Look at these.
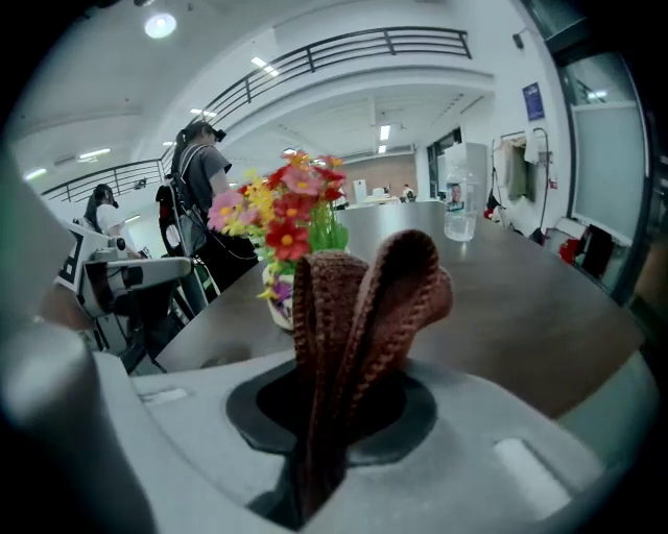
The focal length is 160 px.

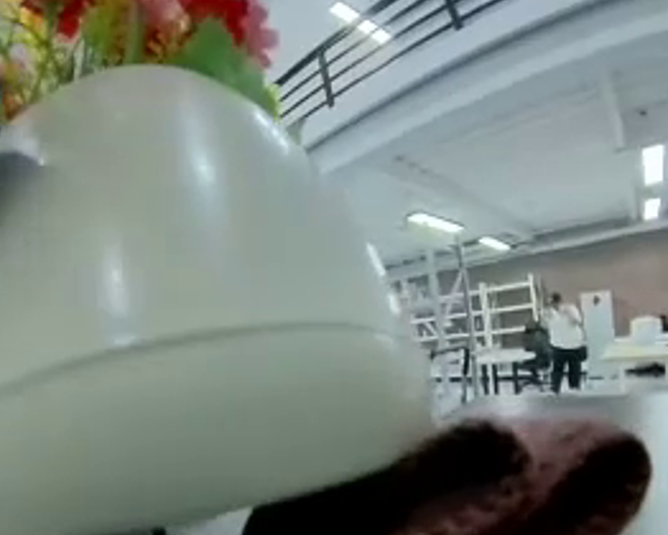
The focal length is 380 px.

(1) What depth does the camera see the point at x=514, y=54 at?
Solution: 2.244 m.
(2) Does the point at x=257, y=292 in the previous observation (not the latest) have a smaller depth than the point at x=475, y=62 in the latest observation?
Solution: Yep.
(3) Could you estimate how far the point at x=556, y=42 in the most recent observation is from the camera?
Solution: 2.068 m.
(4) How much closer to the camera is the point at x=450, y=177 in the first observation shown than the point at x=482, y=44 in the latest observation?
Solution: 1.992 m.
